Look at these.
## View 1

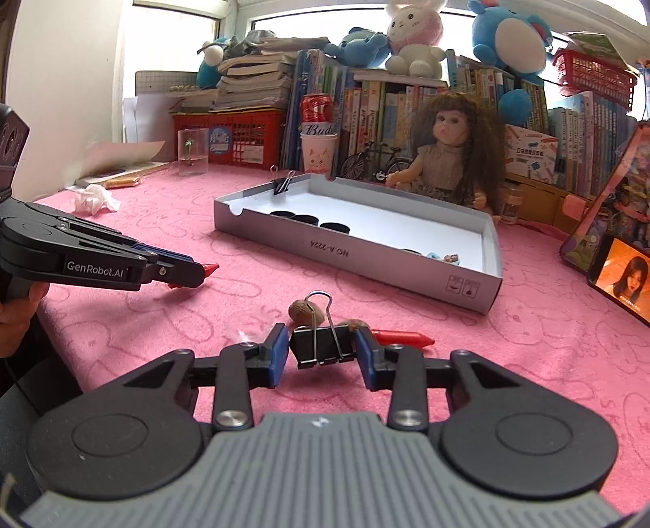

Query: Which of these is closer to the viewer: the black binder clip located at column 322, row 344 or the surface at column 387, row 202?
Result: black binder clip located at column 322, row 344
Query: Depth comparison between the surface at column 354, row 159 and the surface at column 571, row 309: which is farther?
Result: surface at column 354, row 159
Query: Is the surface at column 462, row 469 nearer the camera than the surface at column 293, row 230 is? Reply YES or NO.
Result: YES
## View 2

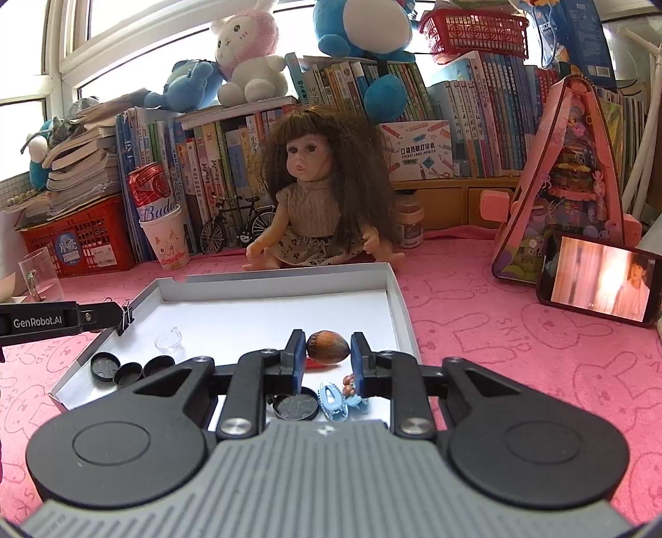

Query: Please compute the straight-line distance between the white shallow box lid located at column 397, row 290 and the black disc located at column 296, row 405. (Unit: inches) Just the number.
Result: 5.6
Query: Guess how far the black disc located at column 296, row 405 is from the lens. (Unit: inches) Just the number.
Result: 8.2
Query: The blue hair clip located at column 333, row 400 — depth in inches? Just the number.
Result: 7.9
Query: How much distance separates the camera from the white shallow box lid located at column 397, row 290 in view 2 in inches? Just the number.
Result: 11.2
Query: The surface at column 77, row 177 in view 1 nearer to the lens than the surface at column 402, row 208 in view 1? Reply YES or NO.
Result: NO
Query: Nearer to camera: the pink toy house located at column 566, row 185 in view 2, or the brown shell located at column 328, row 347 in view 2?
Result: brown shell
